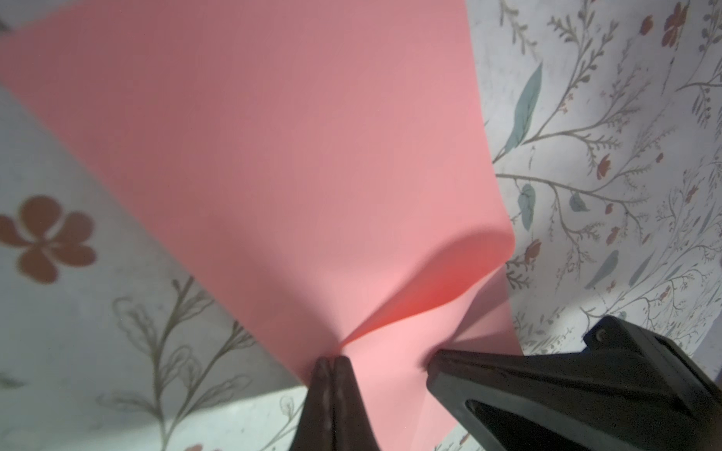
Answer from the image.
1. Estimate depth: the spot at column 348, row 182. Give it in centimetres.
7.6
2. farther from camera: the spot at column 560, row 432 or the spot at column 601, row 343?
spot at column 601, row 343
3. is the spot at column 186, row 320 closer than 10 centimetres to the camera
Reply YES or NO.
YES
